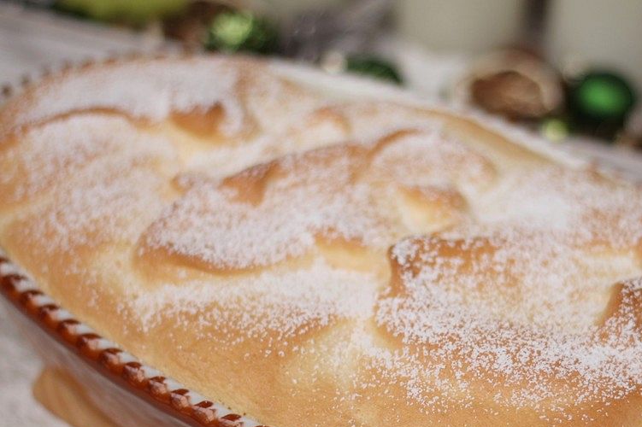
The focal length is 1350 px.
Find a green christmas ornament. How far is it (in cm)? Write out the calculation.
Location: (241, 33)
Edge pixels: (208, 31), (278, 36)
Size in the image = sqrt((278 - 208)^2 + (36 - 31)^2) = 70 px
Actual size ≈ 3.6 cm
Distance from the camera = focal length * actual size / size in the image = 1350 * 3.6 / 70 = 69.4 cm
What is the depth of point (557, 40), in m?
0.750
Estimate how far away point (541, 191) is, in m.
0.513
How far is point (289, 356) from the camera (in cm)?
45.5
